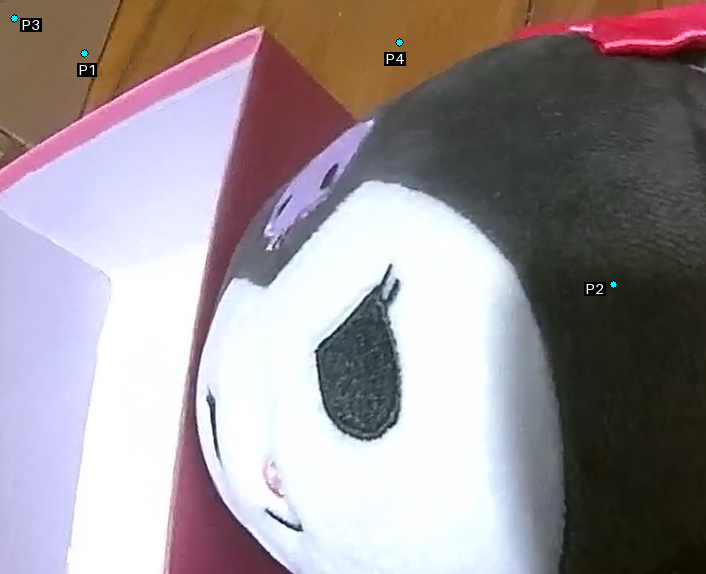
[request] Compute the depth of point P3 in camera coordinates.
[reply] 48.1 cm
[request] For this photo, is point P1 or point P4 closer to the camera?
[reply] point P4
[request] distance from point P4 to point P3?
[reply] 29.6 cm
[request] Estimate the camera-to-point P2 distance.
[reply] 8.4 cm
